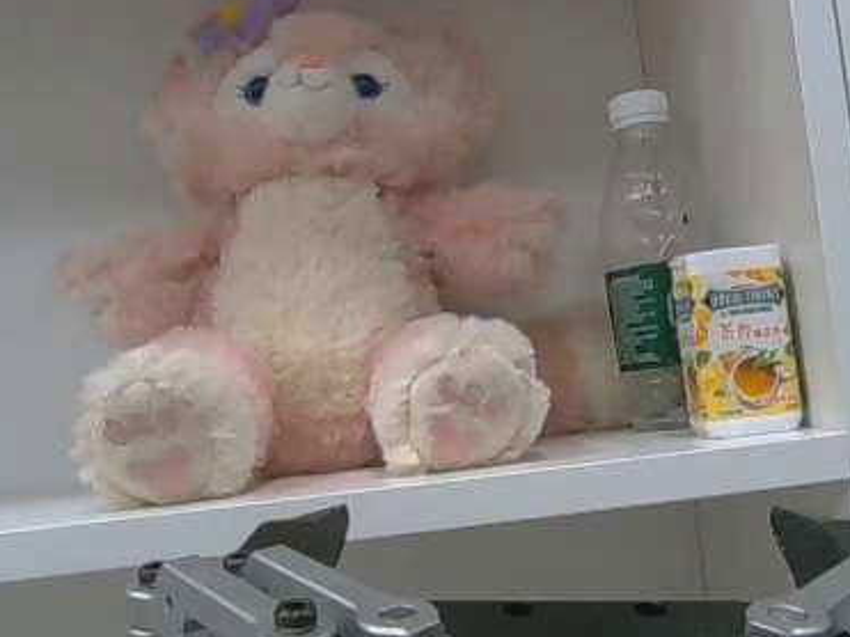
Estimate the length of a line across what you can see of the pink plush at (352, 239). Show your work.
True size ≈ 24.7 cm
Opposite edges: (60, 269), (559, 219)
Size in pixels = sqrt((559 - 60)^2 + (269 - 219)^2) = 501 px
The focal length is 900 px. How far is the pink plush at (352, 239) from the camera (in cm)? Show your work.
Depth = focal length * true size / size in pixels = 900 * 24.7 / 501 = 44.4 cm
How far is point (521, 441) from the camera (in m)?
0.369
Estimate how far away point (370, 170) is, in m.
0.461
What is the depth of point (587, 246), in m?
0.573
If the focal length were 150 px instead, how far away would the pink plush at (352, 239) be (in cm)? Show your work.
Depth = focal length * true size / size in pixels = 150 * 24.7 / 501 = 7.4 cm
